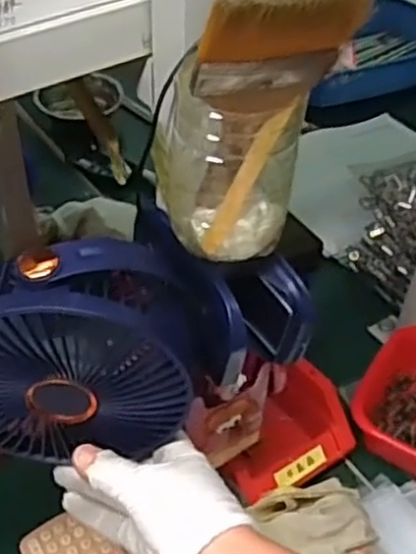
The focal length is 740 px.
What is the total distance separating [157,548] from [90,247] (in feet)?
0.55

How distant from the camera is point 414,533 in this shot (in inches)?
25.91

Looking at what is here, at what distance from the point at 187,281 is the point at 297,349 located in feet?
0.28

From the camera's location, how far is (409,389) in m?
0.77

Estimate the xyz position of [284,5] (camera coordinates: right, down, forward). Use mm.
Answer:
(29, -103, 287)

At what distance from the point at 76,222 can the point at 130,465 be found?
504 millimetres

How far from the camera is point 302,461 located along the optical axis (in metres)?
0.67

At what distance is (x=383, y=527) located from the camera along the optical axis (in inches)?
26.33

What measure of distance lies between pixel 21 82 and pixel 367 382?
488 millimetres

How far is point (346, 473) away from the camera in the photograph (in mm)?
708

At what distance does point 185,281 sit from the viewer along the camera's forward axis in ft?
1.40

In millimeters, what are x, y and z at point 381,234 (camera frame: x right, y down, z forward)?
(190, -46, 831)

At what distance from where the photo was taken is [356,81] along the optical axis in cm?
123.1

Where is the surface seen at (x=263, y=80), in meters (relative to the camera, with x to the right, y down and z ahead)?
(0.024, -0.086, 0.331)

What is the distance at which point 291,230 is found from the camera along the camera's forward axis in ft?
2.83

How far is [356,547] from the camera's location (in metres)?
0.59
